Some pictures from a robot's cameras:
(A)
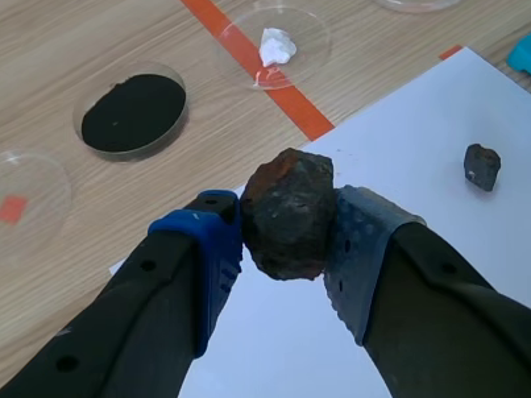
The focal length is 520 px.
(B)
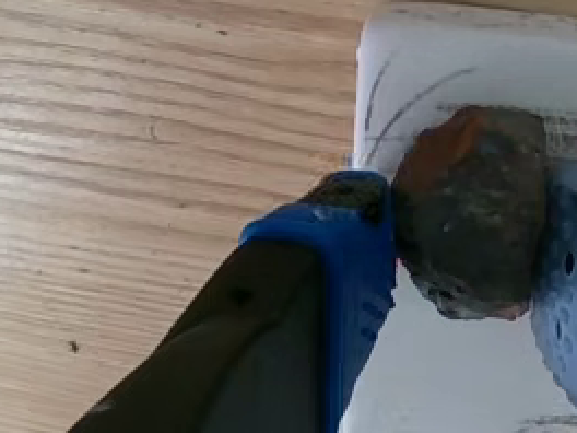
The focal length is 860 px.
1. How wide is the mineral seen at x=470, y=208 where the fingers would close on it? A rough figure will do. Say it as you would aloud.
Two centimetres
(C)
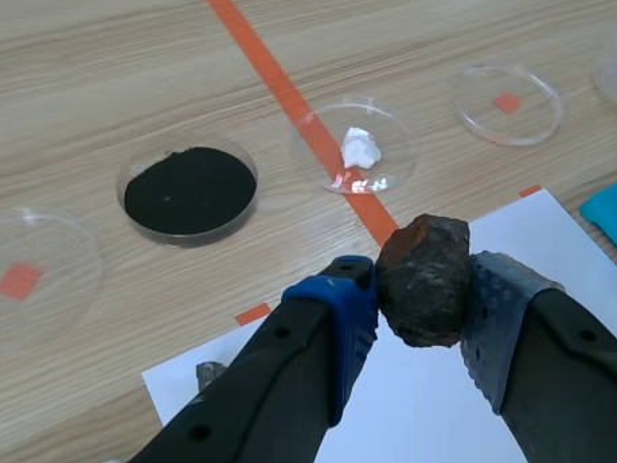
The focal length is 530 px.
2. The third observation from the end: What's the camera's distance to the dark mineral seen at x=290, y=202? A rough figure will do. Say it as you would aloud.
Twelve centimetres
